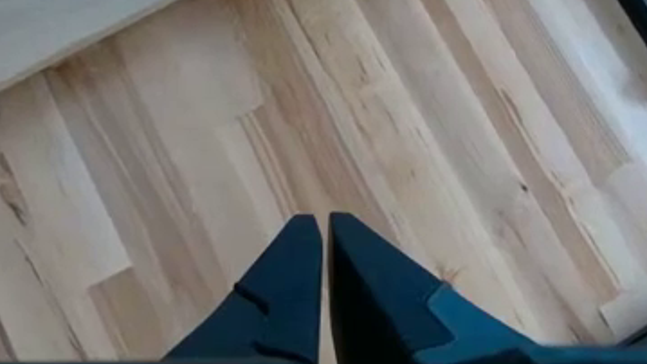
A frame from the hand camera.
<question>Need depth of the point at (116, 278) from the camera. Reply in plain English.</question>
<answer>The estimated depth of the point at (116, 278) from the camera is 37.3 centimeters.</answer>
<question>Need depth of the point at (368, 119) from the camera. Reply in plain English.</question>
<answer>The estimated depth of the point at (368, 119) from the camera is 41.5 centimeters.</answer>
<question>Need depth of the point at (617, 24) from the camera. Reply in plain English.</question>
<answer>The estimated depth of the point at (617, 24) from the camera is 45.8 centimeters.</answer>
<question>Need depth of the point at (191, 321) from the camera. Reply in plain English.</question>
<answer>The estimated depth of the point at (191, 321) from the camera is 37.9 centimeters.</answer>
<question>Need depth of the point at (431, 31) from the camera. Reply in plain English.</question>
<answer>The estimated depth of the point at (431, 31) from the camera is 43.1 centimeters.</answer>
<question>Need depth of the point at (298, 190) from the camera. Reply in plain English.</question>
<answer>The estimated depth of the point at (298, 190) from the camera is 40.1 centimeters.</answer>
